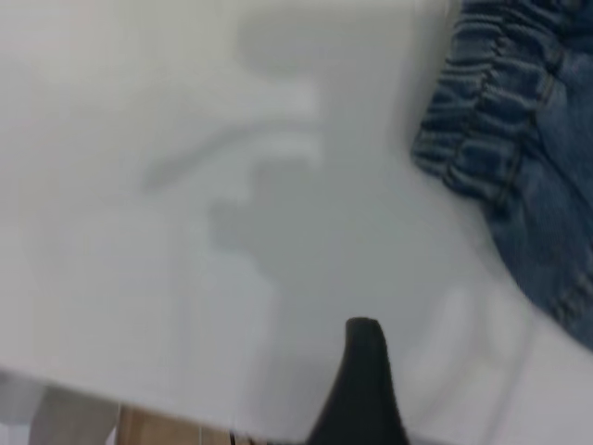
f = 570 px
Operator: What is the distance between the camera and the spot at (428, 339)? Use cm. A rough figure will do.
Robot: 24
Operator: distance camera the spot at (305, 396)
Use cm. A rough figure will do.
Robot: 25
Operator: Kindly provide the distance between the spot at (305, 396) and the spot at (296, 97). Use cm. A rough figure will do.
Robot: 13
